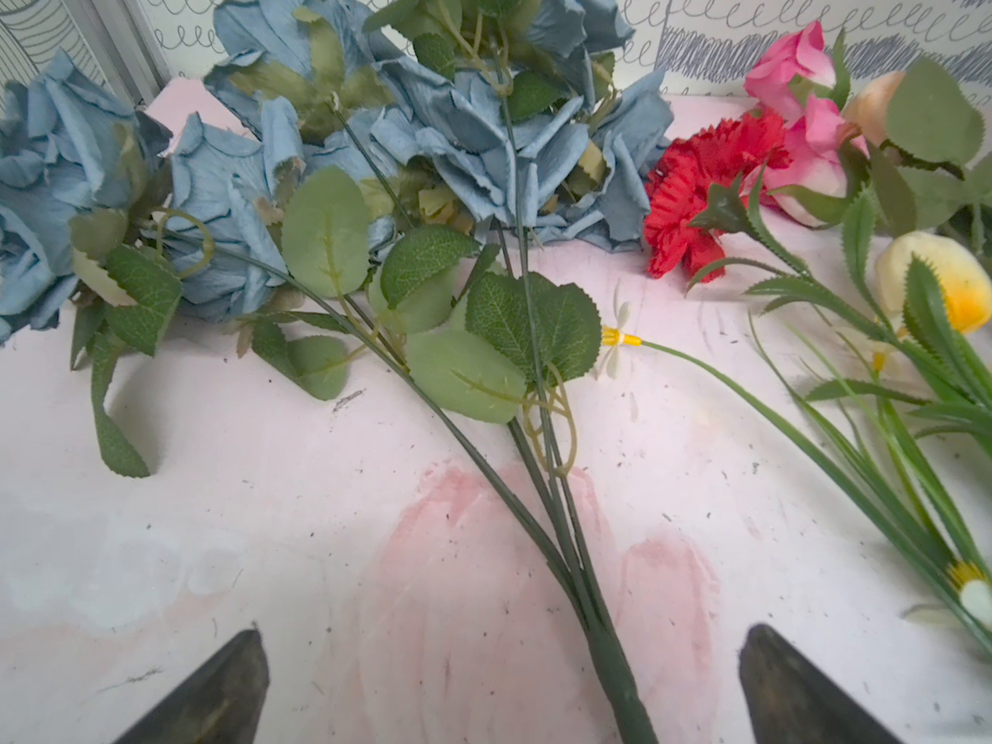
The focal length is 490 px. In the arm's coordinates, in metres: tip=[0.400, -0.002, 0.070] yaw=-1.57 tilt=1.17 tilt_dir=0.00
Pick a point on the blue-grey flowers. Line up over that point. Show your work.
Blue-grey flowers: at (481, 133)
Going straight down, the gripper lands at: (501, 702)
Error right in the image ≈ -0.009 m
Error up in the image ≈ 0.177 m
Image right, in the arm's axes = (cos(yaw), sin(yaw)) = (cos(-1.57), sin(-1.57)) = (0.001, -1.000)
Image up, in the arm's axes = (-sin(yaw), cos(yaw)) = (1.000, 0.001)
Move = error right × image right + error up × image up = -0.009 × (0.001, -1.000) + 0.177 × (1.000, 0.001) = (0.177, 0.009) m
Goal = tip + move = (0.400, -0.002) + (0.177, 0.009) = (0.577, 0.007) m
Length of the move = √(0.177² + 0.009²) = 0.177 m
Lined up to begin with (within 0.02 m)? 0.177 ≥ 0.02, so no
